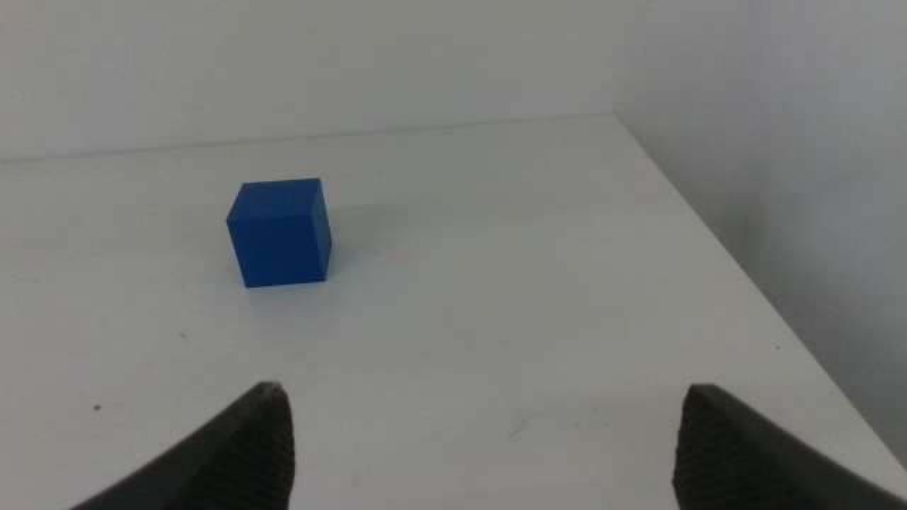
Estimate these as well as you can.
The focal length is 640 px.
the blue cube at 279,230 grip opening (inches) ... 2.4
